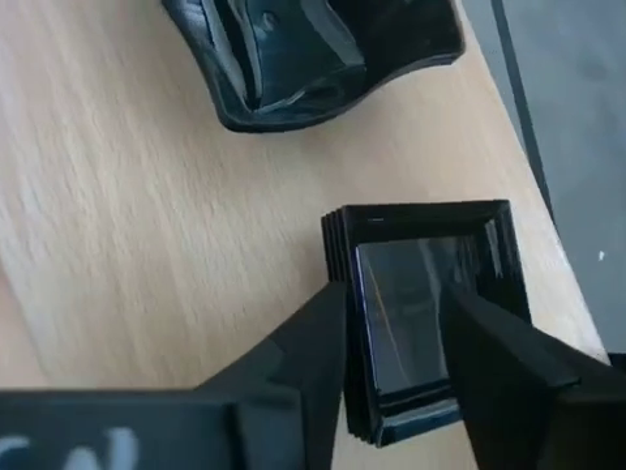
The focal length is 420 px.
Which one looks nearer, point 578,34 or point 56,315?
point 56,315

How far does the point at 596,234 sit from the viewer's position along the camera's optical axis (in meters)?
1.857

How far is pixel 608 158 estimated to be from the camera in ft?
6.526

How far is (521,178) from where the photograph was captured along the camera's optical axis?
0.187 meters

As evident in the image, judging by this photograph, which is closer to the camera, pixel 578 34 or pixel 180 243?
pixel 180 243

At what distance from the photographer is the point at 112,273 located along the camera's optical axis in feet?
0.392

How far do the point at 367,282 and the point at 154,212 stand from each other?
0.064 meters

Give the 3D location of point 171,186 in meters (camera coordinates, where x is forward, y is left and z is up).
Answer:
(0.129, 0.042, 0.015)

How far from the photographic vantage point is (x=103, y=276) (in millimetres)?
118

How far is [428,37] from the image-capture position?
132mm

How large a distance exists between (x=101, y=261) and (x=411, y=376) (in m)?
0.090

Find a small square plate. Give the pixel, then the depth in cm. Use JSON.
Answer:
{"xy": [425, 307], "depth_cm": 12.0}

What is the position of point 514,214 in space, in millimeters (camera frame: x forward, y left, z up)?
(180, -89, 9)

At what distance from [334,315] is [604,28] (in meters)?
2.860

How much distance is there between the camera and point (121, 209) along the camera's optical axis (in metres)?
0.123

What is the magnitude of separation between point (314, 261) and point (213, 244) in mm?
33

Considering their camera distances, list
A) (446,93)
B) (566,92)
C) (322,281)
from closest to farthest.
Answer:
(322,281), (446,93), (566,92)

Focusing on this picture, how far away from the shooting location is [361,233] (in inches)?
4.39
